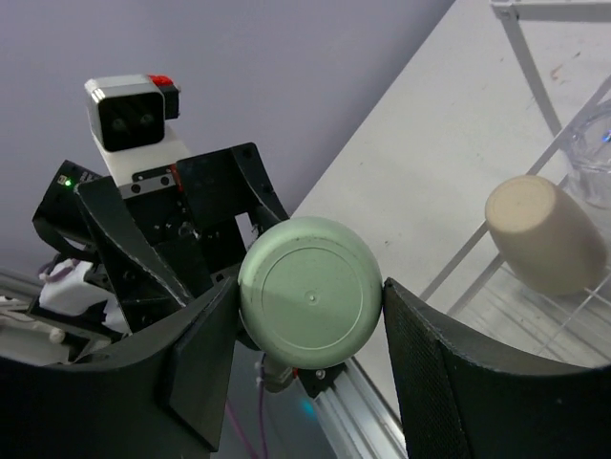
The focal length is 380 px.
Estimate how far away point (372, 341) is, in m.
0.510
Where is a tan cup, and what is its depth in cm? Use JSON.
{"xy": [544, 234], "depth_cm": 27.4}
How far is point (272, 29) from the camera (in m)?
0.634
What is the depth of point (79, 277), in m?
0.415
